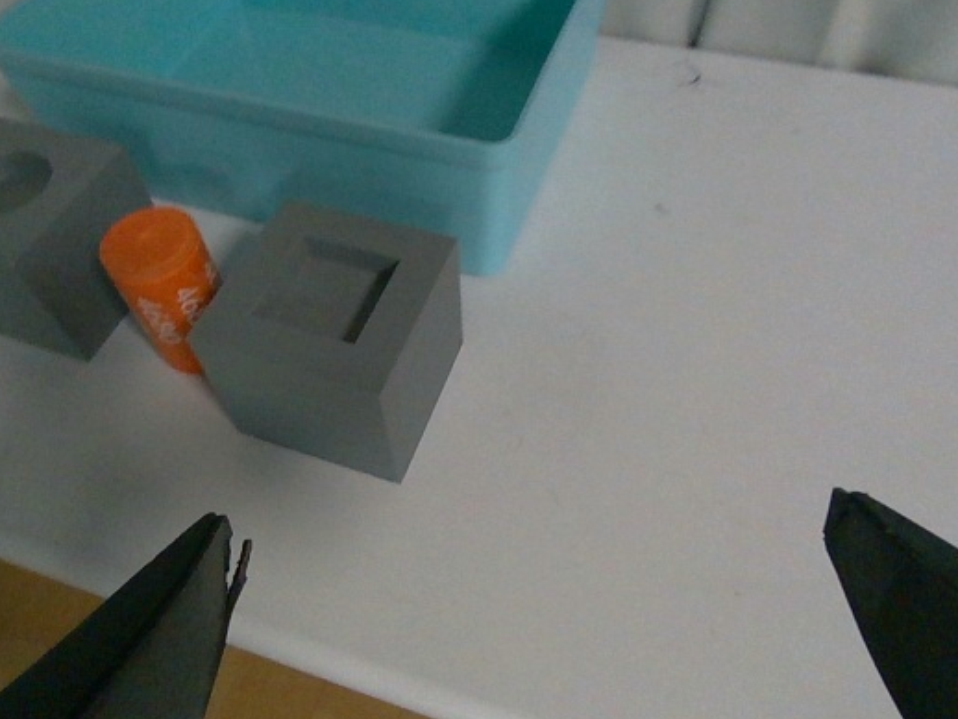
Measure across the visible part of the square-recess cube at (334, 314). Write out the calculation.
Physical size ≈ 11.5 cm
Endpoints: (292, 448), (365, 219)
Size in pixels = √((365 - 292)² + (448 - 219)²) = 240 px
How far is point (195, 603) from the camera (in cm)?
8.7
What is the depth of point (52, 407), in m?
0.390
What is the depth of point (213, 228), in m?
0.459
